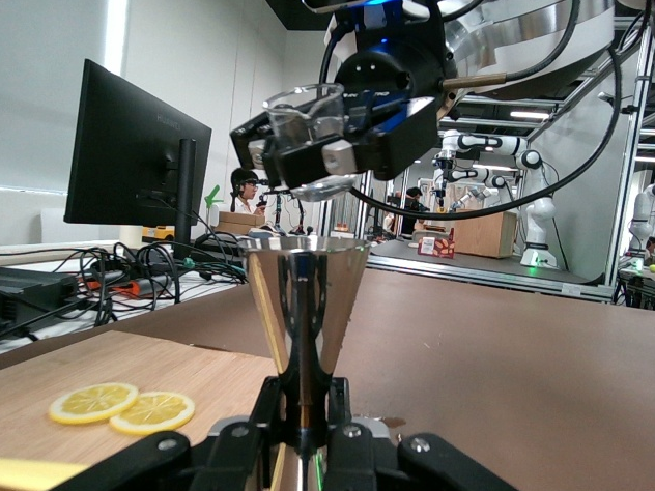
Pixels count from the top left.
Estimate the camera's range to the surface at <471, 51>.
=> Approximately 31.5 centimetres.
Quick one: depth of the surface at <375, 22>?
=> Approximately 29.5 centimetres.
Estimate the camera's range to the surface at <546, 251>.
=> Approximately 246.8 centimetres.
